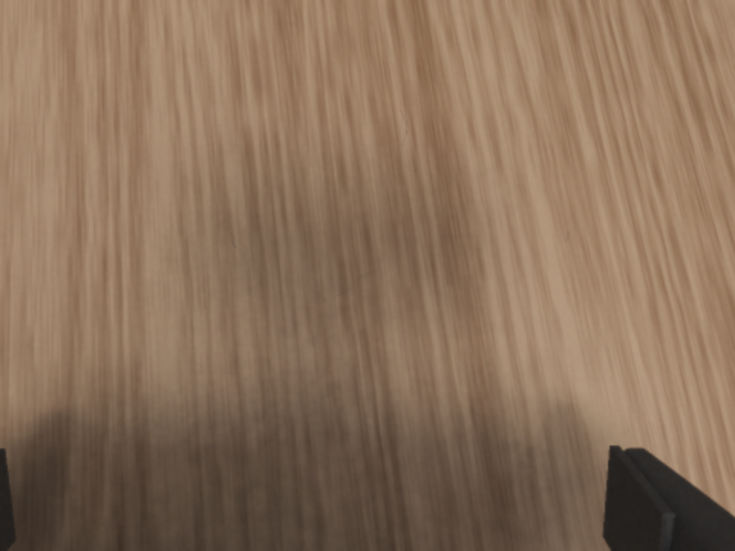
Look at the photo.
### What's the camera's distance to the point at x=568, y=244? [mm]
approximately 170 mm

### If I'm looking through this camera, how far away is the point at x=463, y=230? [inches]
approximately 6.7 in

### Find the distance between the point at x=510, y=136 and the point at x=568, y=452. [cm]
approximately 7.9 cm

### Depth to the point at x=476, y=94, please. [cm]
approximately 18.0 cm

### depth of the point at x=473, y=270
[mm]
approximately 167 mm

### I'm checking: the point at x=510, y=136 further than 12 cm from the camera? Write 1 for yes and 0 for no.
1

